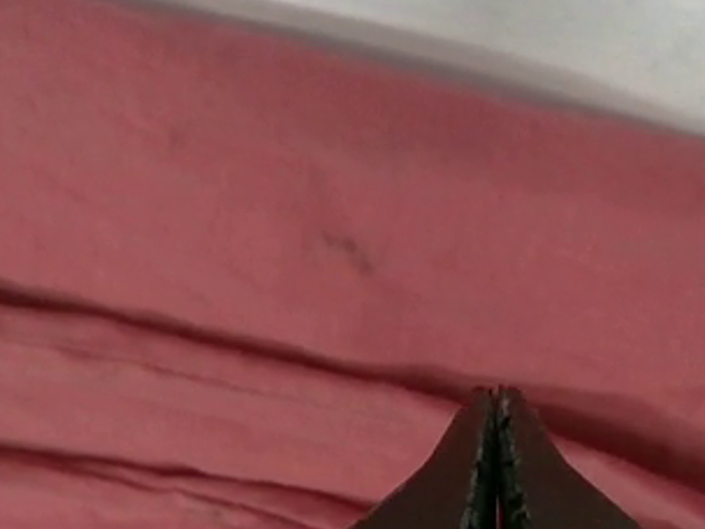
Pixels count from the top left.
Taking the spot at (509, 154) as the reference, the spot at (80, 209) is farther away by 3.3 cm.
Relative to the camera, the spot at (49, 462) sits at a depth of 27.9 cm.
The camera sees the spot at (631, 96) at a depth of 17.6 cm.
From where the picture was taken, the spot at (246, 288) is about 22.2 cm away.
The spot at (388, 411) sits 23.7 cm from the camera.
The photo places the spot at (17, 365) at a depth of 25.4 cm.
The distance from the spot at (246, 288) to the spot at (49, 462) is 9.8 cm.
